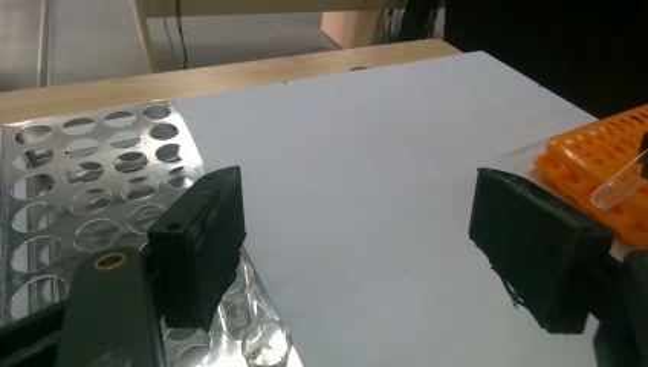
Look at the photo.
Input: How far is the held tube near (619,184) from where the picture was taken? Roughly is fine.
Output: Maybe 11 in.
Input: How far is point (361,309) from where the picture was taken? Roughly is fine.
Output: Maybe 9 in.
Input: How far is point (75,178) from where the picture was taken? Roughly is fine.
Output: Maybe 7 in.
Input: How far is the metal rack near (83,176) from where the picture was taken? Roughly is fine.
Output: Maybe 7 in.
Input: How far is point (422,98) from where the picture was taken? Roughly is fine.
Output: Maybe 18 in.
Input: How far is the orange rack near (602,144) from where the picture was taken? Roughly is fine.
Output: Maybe 13 in.
